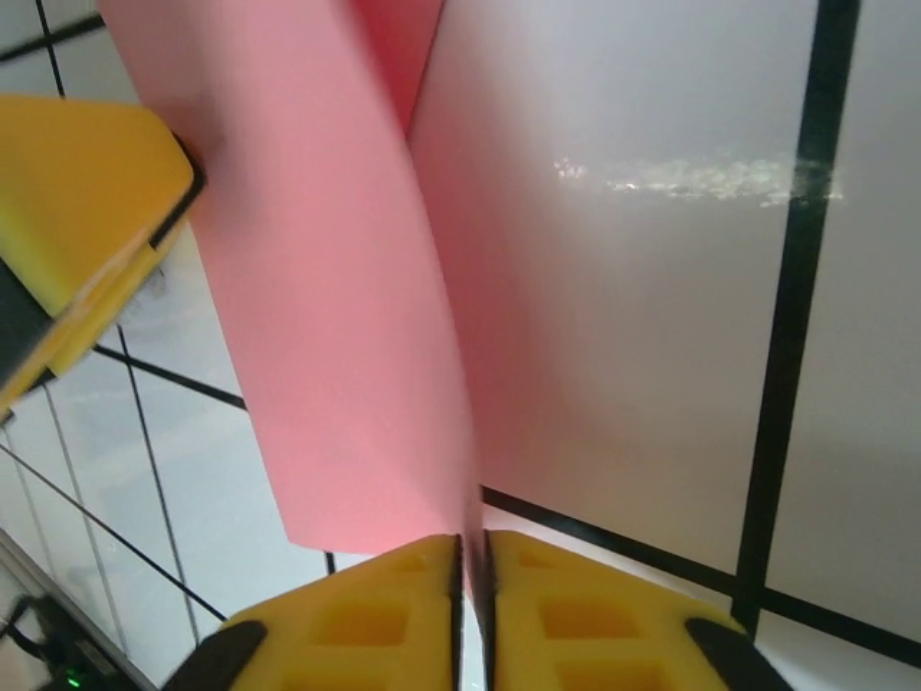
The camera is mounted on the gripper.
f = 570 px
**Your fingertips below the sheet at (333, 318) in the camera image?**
Yes.

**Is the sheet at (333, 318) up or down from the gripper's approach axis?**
Up.

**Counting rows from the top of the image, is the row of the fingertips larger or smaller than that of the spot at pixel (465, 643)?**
Smaller.

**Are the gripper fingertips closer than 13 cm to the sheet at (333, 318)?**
Yes.

